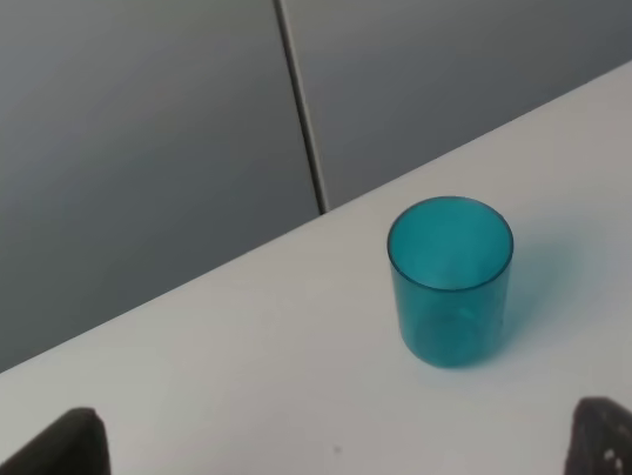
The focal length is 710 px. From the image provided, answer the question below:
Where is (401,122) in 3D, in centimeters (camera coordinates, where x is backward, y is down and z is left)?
(-73.3, -11.7, -8.7)

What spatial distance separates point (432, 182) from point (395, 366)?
0.172 meters

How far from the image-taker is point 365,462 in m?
0.415

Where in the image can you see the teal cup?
(449, 281)

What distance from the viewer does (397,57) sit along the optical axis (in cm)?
67.4

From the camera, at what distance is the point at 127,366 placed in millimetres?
484

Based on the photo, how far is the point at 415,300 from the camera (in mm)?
407

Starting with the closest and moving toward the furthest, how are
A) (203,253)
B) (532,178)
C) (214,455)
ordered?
(214,455) < (532,178) < (203,253)

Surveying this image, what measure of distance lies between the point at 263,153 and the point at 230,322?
225 millimetres

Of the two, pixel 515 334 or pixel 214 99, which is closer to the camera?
pixel 515 334

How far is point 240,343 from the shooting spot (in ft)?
1.588

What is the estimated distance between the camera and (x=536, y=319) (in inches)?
18.36

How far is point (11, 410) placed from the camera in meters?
0.474

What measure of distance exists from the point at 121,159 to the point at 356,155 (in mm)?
253

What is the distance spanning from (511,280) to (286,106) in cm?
27.7

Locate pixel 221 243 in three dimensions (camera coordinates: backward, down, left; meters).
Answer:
(-0.717, 0.007, 0.095)

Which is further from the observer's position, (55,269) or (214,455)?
(55,269)

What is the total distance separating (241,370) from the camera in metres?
0.470
